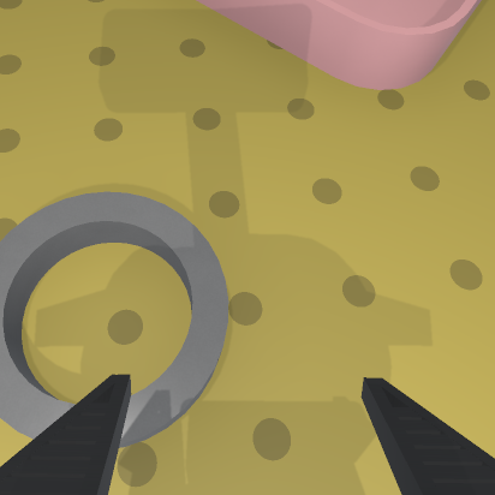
[INFO] offset from gripper axis to the roll of tape @ (43, 251): left by 8.4 cm / up by 0.2 cm
[INFO] wrist cam up-down from the gripper's centerline to point (191, 28): up by 10.2 cm
[INFO] lateral correction for point (191, 28): left
[INFO] fingertips → point (221, 245): 11.2 cm
[INFO] tool tip to the roll of tape @ (43, 251) along axis: 8.9 cm
